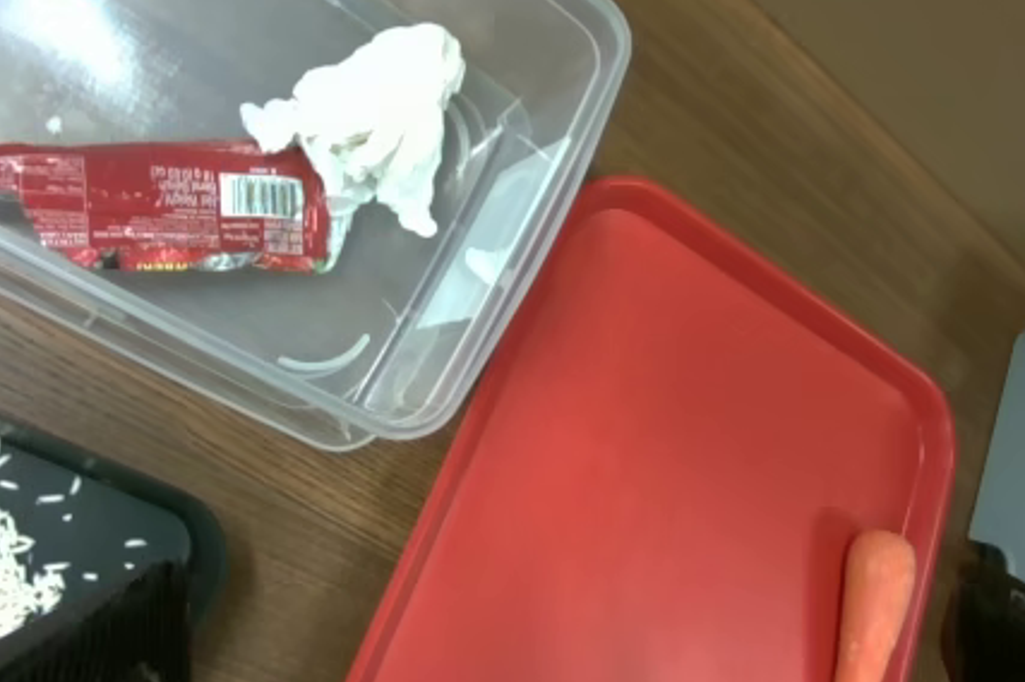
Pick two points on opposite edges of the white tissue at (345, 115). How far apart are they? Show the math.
Real size ≈ 6.9 cm
Opposite edges: (268, 102), (443, 133)
Size in the image = √((443 - 268)² + (133 - 102)²) = 178 px
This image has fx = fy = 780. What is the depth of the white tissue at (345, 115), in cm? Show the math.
Distance from the camera = focal length × real size / size in the image = 780 × 6.9 / 178 = 30.2 cm
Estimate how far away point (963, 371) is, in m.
0.519
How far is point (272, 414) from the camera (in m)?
0.315
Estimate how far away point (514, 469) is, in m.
0.361
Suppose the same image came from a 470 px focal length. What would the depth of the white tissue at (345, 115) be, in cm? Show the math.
Distance from the camera = focal length × real size / size in the image = 470 × 6.9 / 178 = 18.2 cm
